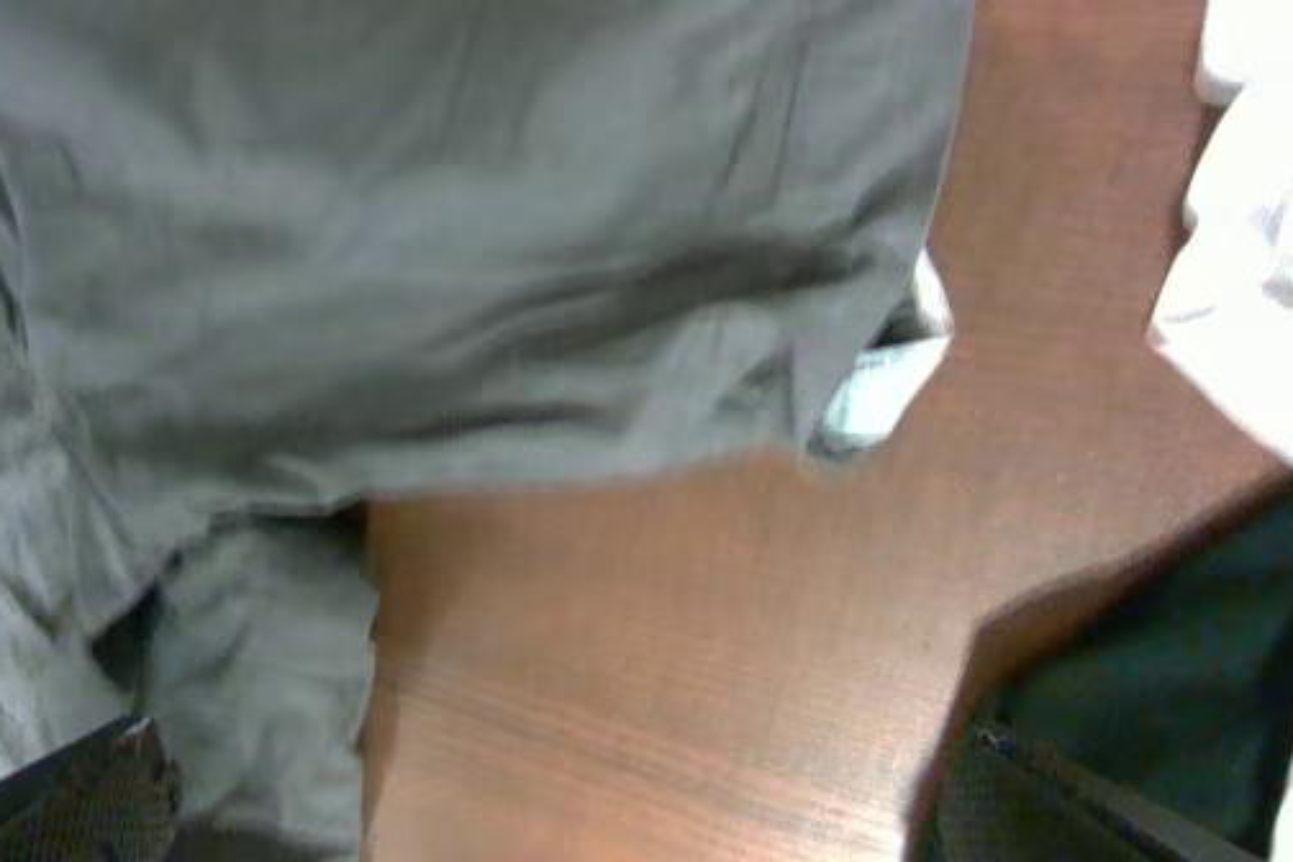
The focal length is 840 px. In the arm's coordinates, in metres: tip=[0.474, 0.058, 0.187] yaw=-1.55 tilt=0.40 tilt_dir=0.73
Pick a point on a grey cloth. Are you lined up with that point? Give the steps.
Grey cloth: at (224, 257)
Where the gripper would land: (712, 491)
Error right in the image ~ -0.183 m
Error up in the image ~ 0.081 m
Image right, in the arm's axes = (cos(yaw), sin(yaw)) = (cos(-1.55), sin(-1.55)) = (0.021, -1.000)
Image up, in the arm's axes = (-sin(yaw), cos(yaw)) = (1.000, 0.021)
Move = error right * image right + error up * image up = -0.183 * (0.021, -1.000) + 0.081 * (1.000, 0.021) = (0.077, 0.185) m
New position = tip + move = (0.474, 0.058) + (0.077, 0.185) = (0.551, 0.243) m
Distance to move = sqrt(0.077**2 + 0.185**2) = 0.200 m
Lined up (within 0.02 m)? 0.200 >= 0.02, so no
